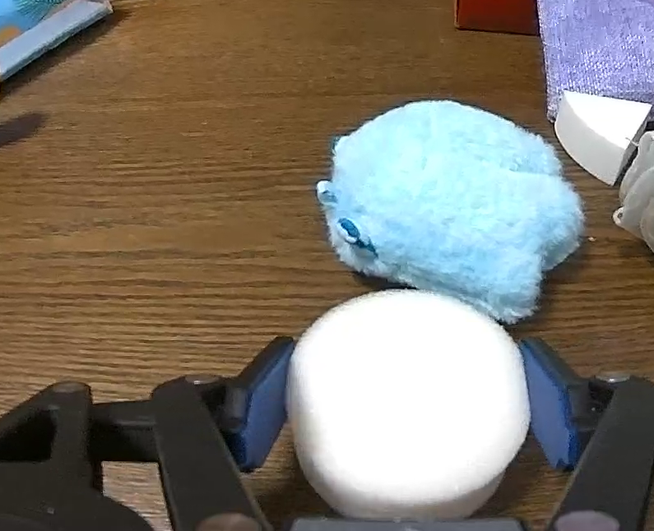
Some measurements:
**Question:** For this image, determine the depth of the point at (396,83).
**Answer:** 11.4 inches

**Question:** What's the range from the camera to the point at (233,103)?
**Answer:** 11.1 inches

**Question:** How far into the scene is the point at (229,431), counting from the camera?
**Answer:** 4.2 inches

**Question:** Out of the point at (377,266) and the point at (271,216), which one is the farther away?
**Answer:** the point at (271,216)

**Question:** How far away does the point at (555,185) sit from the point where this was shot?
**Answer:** 7.7 inches

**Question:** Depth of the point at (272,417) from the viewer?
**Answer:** 4.9 inches

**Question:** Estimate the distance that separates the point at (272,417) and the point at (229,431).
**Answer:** 0.8 inches

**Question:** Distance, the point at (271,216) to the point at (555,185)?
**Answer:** 4.1 inches

